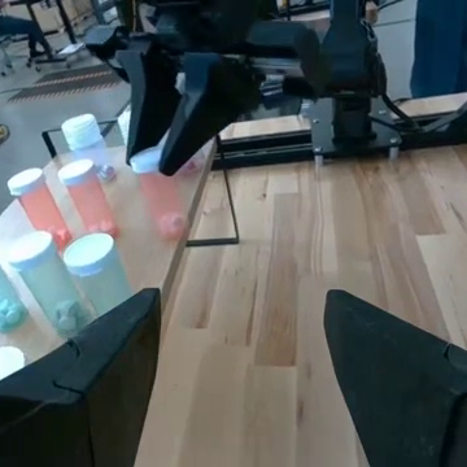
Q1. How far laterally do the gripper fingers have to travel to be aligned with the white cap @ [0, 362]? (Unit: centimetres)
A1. Approximately 9.5 cm to the left.

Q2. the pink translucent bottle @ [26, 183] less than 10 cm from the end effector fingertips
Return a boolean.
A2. False

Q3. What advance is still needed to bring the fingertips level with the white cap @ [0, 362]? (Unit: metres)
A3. About 0.043 m, forward only.

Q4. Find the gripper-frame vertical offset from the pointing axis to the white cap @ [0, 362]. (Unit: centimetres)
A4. Move 4.9 cm down.

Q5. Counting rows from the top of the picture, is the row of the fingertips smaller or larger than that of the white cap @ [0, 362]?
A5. The row number is smaller for the fingertips.

